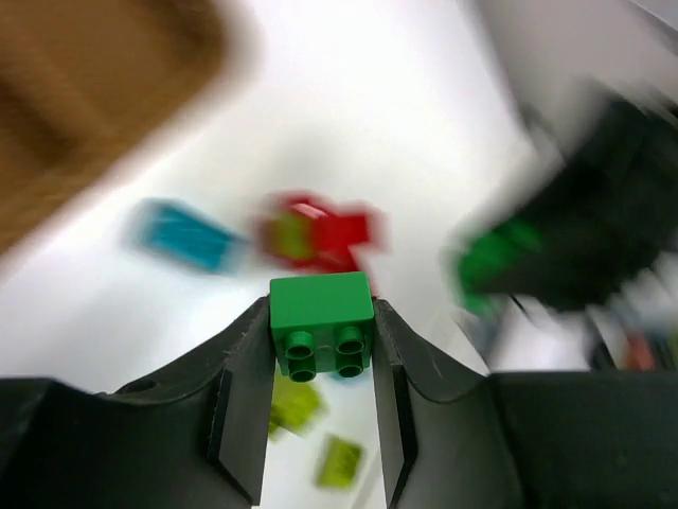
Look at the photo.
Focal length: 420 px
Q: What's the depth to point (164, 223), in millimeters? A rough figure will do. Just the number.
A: 282
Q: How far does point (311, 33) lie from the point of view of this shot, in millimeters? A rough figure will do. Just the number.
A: 381
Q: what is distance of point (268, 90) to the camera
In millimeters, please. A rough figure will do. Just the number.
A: 351
